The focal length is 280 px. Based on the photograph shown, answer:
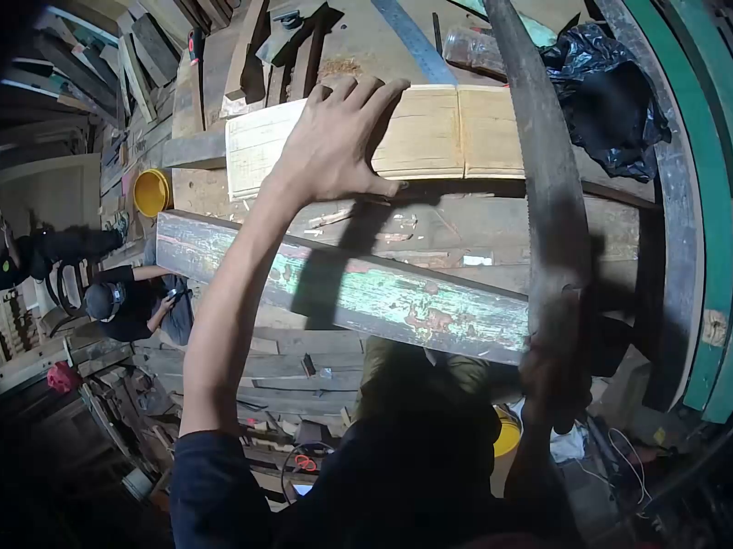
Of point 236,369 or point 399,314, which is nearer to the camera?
point 236,369

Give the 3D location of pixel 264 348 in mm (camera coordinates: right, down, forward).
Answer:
(-592, 424, 1511)

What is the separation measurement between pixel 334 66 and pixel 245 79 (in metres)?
0.151

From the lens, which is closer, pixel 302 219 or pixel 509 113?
pixel 509 113

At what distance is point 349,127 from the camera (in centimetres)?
23.0

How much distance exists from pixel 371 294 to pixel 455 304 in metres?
0.119

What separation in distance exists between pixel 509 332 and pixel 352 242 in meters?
0.281

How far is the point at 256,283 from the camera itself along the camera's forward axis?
26.2 cm

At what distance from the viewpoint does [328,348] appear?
1.441 meters

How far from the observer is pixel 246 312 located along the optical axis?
0.262m

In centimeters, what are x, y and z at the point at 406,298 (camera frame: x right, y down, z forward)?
(5.7, 3.4, 39.3)

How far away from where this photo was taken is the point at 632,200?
0.250 meters

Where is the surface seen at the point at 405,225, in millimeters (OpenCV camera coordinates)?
(58, -73, 414)

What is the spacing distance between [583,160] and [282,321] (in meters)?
0.537

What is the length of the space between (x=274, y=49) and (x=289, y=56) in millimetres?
32

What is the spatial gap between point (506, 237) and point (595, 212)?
178 millimetres

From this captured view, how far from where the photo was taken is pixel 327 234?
0.440 meters

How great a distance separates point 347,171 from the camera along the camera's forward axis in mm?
255

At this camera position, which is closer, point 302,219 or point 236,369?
point 236,369

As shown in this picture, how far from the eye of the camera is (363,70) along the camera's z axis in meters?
0.358

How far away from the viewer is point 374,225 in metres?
0.425
